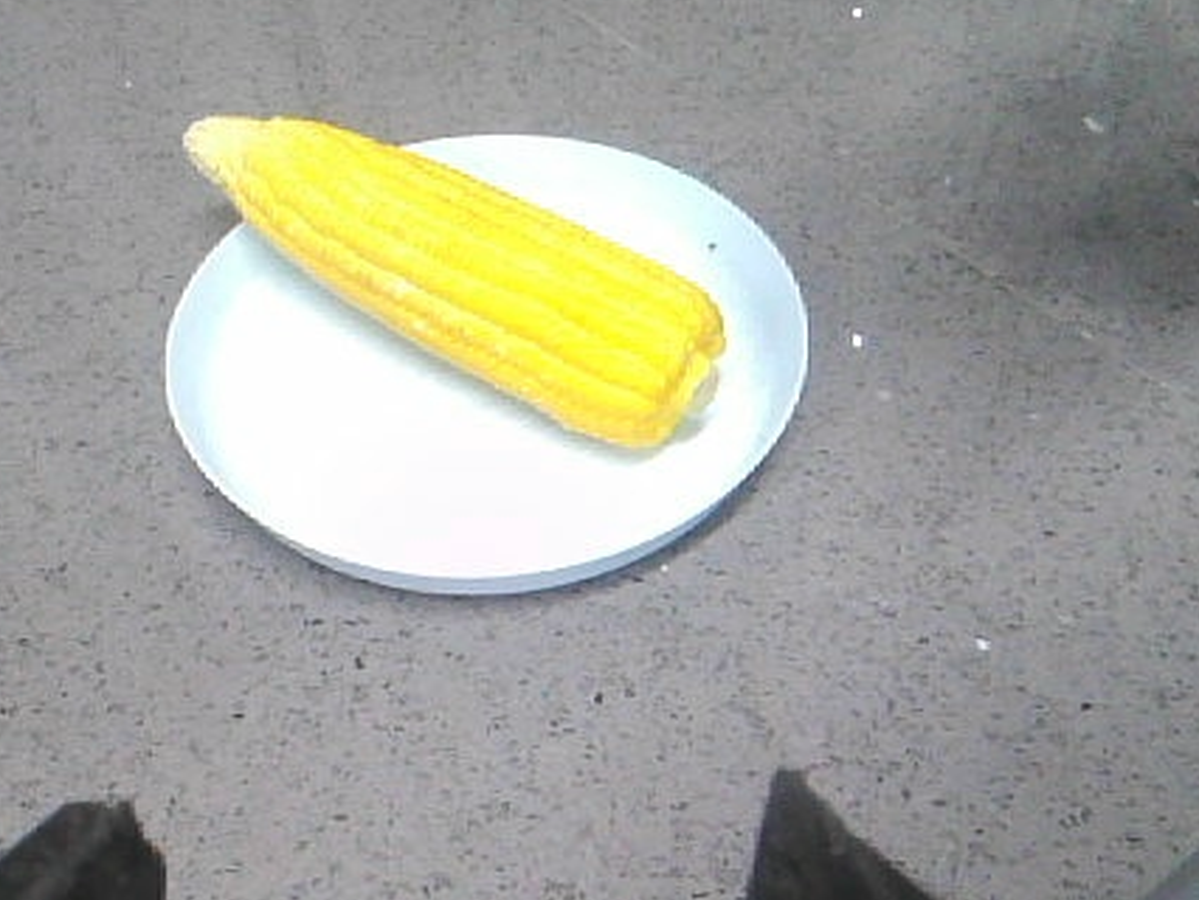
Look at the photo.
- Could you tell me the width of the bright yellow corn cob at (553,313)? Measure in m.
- 0.048 m
